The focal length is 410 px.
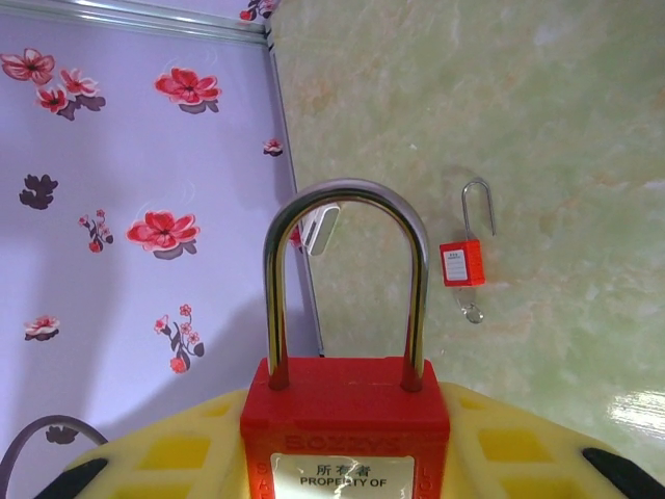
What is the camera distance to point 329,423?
0.072m

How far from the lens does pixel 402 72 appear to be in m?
0.472

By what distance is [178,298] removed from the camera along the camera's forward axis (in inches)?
27.93

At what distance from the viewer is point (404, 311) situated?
1.714 ft

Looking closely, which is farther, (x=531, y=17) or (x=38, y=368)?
(x=38, y=368)

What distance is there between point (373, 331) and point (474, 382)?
180 mm

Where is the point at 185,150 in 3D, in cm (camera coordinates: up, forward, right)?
(18.4, 74.1, -27.5)

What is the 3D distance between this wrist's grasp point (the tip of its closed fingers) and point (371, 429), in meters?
0.022

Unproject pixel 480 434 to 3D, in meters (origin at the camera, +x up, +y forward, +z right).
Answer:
(-0.032, 0.070, 0.025)

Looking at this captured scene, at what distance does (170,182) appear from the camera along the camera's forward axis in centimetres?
72.3

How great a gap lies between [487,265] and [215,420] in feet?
1.221

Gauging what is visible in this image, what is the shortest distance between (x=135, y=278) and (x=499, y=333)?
0.573 metres

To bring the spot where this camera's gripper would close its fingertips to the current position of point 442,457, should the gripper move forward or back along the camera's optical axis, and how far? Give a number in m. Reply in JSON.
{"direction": "back", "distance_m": 0.022}

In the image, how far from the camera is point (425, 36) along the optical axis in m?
0.434

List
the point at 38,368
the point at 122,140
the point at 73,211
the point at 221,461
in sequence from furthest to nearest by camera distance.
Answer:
1. the point at 122,140
2. the point at 73,211
3. the point at 38,368
4. the point at 221,461

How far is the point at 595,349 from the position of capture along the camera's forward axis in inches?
12.80

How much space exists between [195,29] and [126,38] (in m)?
0.124

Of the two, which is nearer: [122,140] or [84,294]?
[84,294]

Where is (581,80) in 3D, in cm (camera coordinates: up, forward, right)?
(13.1, 30.9, 19.0)

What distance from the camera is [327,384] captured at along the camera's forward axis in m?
0.083

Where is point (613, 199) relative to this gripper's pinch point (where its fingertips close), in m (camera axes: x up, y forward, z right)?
(0.075, 0.208, 0.207)

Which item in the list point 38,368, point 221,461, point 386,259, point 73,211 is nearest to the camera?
point 221,461

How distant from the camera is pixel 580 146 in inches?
12.43

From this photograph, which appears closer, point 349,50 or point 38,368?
point 349,50

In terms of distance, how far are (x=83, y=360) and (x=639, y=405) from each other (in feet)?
2.326

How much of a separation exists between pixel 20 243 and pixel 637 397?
0.776 m

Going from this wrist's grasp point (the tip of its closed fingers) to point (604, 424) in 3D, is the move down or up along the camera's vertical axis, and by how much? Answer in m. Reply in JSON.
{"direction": "down", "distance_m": 0.106}
